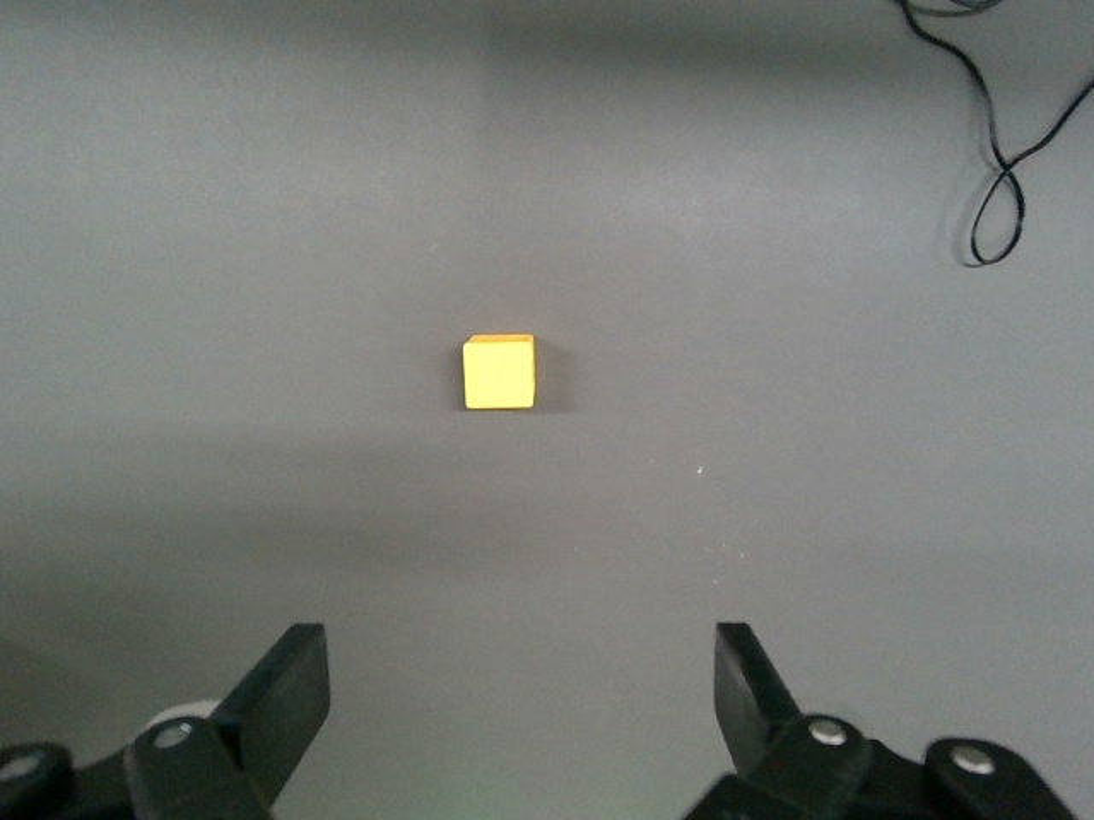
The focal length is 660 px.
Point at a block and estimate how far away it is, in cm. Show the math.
Location: (498, 373)
Endpoints: (462, 372), (537, 372)
Size in the image = 537 - 462 = 75 px
Real size ≈ 5.6 cm
Distance from the camera = focal length * real size / size in the image = 660 * 5.6 / 75 = 49.3 cm
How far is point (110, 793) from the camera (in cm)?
10.1
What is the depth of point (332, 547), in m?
0.576
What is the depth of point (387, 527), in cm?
57.2
